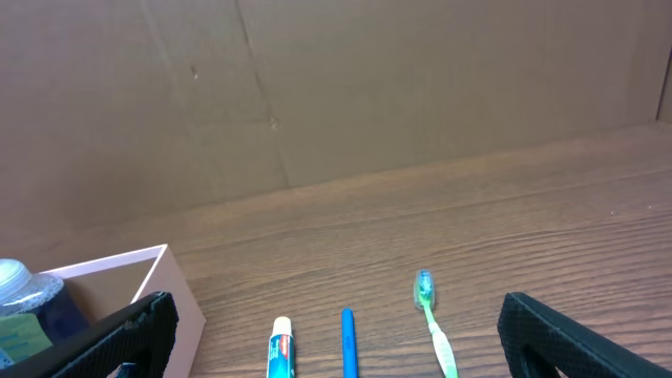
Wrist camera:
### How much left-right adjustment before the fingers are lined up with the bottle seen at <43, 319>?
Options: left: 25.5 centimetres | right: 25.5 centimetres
left: 25.5 centimetres

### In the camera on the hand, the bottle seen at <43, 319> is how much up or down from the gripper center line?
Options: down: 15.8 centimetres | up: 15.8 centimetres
down: 15.8 centimetres

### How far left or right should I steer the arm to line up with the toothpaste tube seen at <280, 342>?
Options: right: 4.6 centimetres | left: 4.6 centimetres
left: 4.6 centimetres

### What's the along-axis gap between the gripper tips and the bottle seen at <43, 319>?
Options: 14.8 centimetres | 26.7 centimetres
14.8 centimetres

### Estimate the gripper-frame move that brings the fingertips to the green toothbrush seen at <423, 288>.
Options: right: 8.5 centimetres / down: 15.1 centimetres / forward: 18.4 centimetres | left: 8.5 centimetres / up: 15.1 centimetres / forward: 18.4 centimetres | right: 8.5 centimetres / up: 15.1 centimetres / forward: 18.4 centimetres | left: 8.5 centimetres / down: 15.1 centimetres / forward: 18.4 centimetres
right: 8.5 centimetres / down: 15.1 centimetres / forward: 18.4 centimetres

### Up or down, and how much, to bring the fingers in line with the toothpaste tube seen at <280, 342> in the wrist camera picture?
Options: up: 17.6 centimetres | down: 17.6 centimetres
down: 17.6 centimetres

